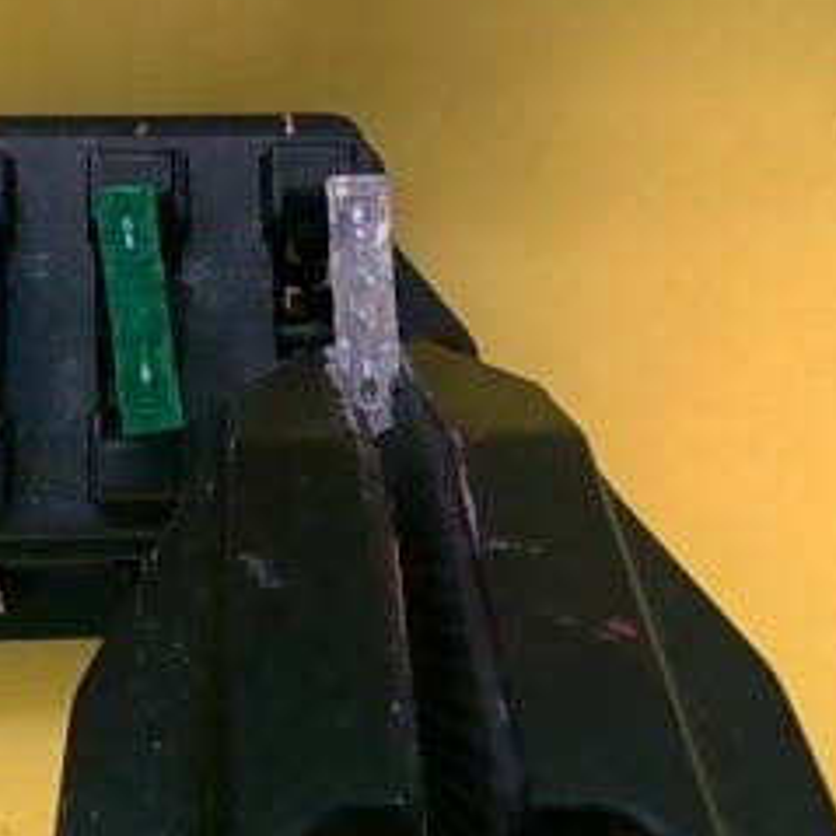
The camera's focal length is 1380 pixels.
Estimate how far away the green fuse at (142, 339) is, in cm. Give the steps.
Actual size ~ 2.0 cm
Opposite edges: (124, 185), (153, 432)
Apparent size = sqrt((153 - 124)**2 + (432 - 185)**2) = 249 px
Distance from the camera = focal length * actual size / apparent size = 1380 * 2.0 / 249 = 11.1 cm
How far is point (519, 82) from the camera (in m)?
0.145
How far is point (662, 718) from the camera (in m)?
0.062
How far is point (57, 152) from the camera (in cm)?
11.6
